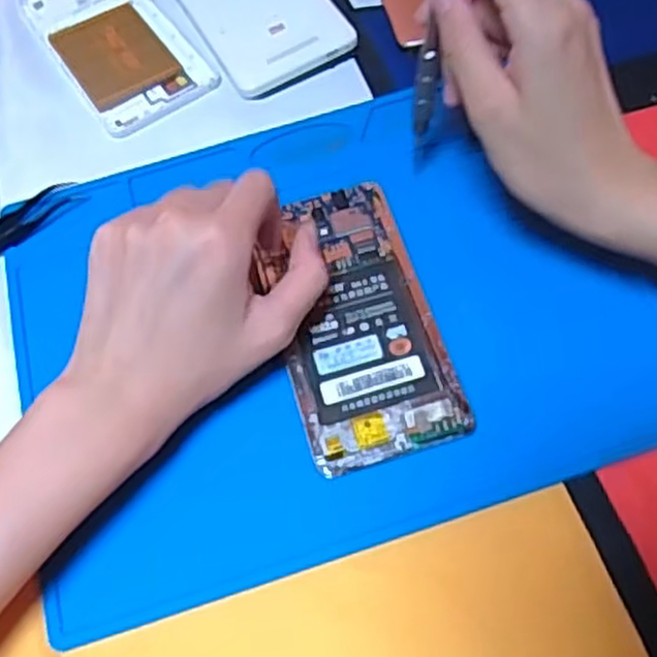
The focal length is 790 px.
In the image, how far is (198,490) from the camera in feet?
1.106

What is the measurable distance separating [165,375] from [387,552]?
0.113 metres

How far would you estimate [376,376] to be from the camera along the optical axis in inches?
13.81

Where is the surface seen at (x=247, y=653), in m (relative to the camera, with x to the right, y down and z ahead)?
(-0.031, 0.124, 0.305)

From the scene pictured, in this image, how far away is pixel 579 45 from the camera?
29.8 cm

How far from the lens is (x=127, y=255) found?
1.014 feet

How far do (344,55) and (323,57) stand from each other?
0.012 metres

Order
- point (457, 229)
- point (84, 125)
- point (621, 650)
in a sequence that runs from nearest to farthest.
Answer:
point (621, 650)
point (457, 229)
point (84, 125)

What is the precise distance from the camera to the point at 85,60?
1.528 feet

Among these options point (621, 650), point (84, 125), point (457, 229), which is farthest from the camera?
point (84, 125)

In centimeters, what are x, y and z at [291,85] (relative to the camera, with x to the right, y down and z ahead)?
(-2.1, -13.8, 44.6)

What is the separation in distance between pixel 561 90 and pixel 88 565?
0.267 metres

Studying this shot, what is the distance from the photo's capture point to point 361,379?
13.81 inches

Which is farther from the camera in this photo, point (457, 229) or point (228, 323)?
point (457, 229)

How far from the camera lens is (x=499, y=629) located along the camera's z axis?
0.303 meters

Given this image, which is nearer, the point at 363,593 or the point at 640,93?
the point at 363,593

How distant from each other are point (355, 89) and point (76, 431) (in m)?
0.250

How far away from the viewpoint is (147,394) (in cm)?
31.1

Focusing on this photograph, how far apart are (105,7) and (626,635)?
0.447m

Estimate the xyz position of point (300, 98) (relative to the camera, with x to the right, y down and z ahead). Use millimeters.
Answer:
(-16, -130, 442)

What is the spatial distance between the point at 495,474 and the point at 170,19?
0.334 metres

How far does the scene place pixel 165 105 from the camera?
0.445 metres
